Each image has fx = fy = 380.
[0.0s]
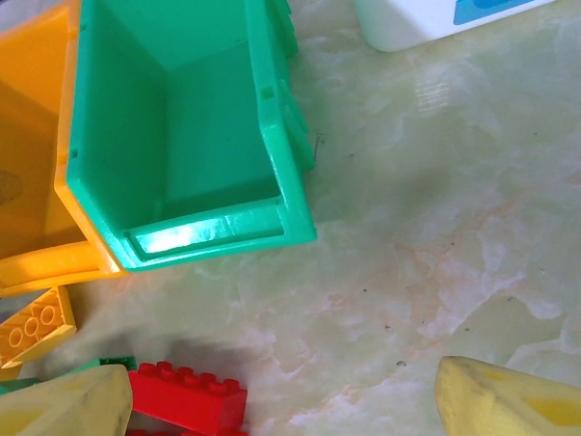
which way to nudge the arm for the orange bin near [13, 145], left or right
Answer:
Left.
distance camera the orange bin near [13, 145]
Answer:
0.294 m.
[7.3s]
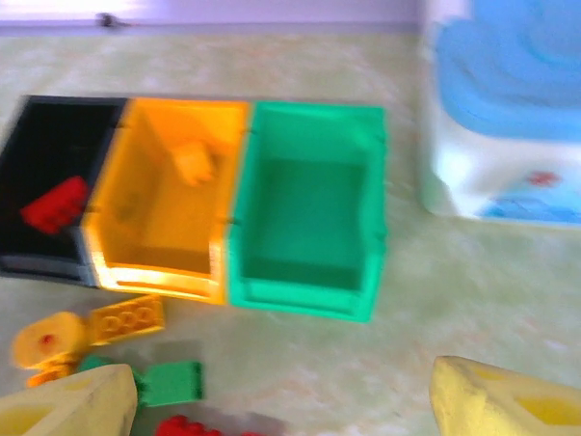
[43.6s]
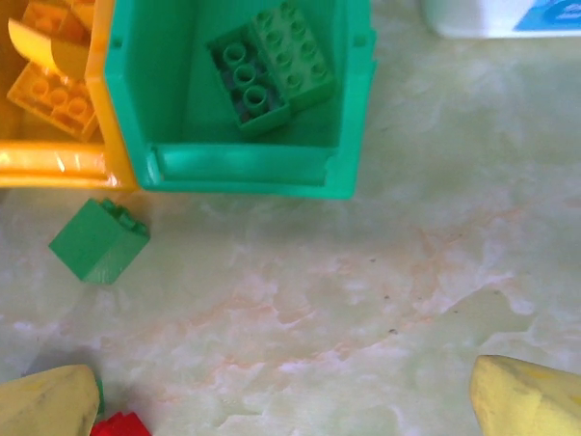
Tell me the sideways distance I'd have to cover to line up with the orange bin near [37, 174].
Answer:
0.143 m left.
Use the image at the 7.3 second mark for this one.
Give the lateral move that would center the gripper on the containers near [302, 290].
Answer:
0.020 m right.
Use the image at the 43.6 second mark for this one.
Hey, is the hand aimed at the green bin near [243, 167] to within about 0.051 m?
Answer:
Yes.
